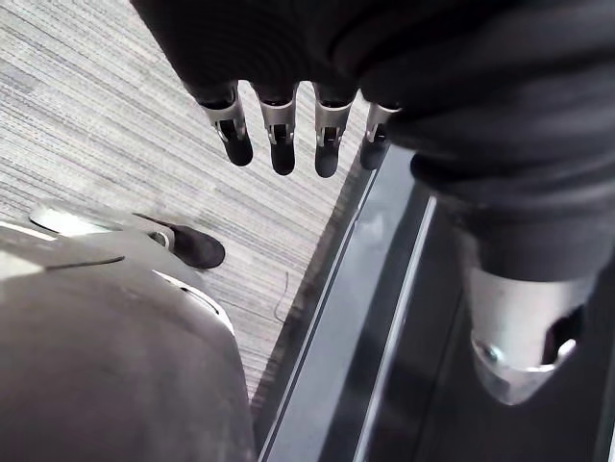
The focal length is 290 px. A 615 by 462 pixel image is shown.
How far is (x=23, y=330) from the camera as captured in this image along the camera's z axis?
0.297 feet

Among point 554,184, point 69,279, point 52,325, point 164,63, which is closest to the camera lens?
point 554,184

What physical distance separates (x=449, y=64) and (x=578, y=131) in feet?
0.083

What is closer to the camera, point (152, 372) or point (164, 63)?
point (152, 372)

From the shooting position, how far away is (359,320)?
1.853ft

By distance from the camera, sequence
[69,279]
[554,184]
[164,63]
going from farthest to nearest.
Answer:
[164,63]
[69,279]
[554,184]

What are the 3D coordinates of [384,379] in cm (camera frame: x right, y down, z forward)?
(13.4, 27.3, 57.5)

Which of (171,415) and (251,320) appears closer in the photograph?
(171,415)

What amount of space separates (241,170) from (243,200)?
6.3cm

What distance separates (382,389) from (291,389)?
192mm

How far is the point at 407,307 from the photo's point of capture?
0.611m

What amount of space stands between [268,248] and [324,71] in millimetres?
571

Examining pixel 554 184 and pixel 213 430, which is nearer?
pixel 554 184

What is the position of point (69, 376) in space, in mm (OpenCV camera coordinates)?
(-74, 41, 87)

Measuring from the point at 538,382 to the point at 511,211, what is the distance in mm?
72

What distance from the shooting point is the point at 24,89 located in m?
0.468

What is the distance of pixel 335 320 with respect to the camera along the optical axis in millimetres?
543

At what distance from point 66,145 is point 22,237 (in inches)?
17.41

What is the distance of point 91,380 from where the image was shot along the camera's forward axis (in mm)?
90

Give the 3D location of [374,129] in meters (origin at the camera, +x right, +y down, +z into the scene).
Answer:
(0.026, -0.049, 0.131)

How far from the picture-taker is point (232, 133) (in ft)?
0.464

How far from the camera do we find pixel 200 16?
63mm

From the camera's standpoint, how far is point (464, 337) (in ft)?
2.148
